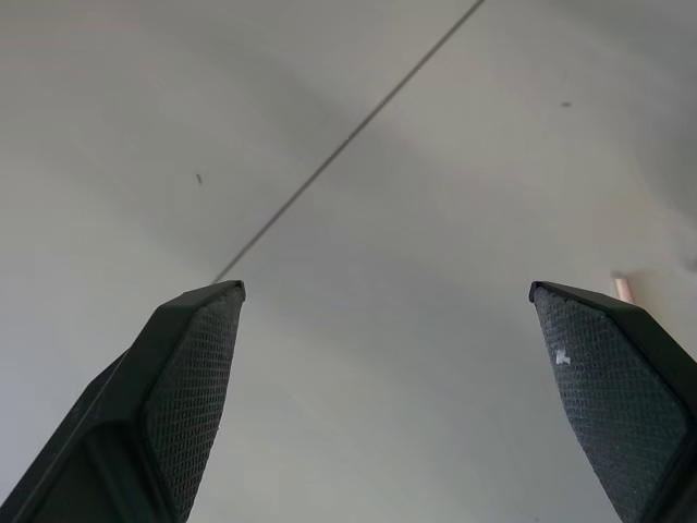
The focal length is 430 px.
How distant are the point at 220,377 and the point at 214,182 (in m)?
0.12

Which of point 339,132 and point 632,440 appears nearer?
point 632,440

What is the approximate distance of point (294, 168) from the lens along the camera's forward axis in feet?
0.61

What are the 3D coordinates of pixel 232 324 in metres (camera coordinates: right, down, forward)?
(-0.026, 0.014, 0.097)

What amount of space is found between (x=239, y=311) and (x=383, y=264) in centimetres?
8.7

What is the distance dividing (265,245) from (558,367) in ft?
0.41

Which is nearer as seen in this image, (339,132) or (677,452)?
(677,452)

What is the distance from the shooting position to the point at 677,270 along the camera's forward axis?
0.16 m

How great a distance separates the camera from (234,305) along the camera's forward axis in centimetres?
9.8

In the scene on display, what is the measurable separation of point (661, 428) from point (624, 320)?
0.060ft

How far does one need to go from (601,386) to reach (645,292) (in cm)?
11.1

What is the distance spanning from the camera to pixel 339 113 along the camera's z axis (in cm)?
18.5

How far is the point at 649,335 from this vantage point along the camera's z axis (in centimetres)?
6.9

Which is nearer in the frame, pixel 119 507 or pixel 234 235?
pixel 119 507

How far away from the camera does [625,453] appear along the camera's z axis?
0.224ft

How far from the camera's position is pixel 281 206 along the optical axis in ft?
0.61

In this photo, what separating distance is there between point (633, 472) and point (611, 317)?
0.02 m

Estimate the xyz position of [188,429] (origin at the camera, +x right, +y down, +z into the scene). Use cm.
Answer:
(-2.6, 2.7, 7.0)

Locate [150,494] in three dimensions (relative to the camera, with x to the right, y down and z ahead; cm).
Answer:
(-2.8, 3.3, 6.1)

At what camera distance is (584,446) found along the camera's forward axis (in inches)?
3.20

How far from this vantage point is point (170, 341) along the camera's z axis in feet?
0.22
